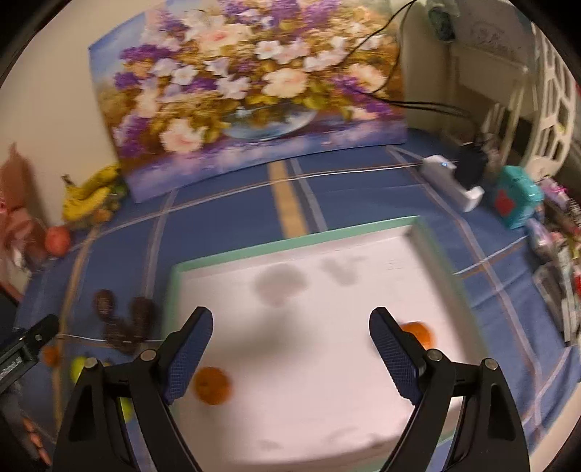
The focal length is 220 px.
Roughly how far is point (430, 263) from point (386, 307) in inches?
3.05

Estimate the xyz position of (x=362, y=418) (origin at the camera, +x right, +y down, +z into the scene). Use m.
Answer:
(0.061, 0.143, 0.141)

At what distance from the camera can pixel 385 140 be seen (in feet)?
1.265

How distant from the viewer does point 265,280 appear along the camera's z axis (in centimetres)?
23.8

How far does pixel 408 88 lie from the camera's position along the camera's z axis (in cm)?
37.2

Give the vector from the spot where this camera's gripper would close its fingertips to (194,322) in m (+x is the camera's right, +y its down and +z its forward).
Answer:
(-0.044, -0.004, -0.039)

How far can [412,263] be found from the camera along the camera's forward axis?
0.227m

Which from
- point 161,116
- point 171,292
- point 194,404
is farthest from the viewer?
point 161,116

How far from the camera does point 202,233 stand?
0.294 m

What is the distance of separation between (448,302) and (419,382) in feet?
0.585

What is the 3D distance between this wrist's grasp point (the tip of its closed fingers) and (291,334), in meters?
0.082

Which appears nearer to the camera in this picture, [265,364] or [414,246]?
[265,364]

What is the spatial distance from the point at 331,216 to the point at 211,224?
0.542 feet

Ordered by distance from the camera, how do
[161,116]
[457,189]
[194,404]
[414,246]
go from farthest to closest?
1. [161,116]
2. [457,189]
3. [414,246]
4. [194,404]

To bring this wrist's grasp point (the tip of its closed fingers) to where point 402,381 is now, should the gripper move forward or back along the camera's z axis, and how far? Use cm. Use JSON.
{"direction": "back", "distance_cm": 6.2}

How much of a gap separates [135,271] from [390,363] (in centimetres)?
33.0

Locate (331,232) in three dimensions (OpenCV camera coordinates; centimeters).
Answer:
(4.4, -1.8, 23.4)

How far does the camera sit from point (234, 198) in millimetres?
332

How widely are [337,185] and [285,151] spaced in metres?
0.130

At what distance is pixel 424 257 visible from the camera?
0.225 metres

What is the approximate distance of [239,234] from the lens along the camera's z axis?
0.921ft

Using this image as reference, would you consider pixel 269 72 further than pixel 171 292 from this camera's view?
Yes

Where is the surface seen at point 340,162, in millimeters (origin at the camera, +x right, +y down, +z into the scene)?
(89, -152, 362)

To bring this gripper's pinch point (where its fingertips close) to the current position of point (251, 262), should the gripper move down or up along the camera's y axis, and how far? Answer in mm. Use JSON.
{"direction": "up", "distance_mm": 22}

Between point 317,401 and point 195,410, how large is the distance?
0.116m

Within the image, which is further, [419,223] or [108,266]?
[108,266]

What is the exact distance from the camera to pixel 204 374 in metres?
0.157
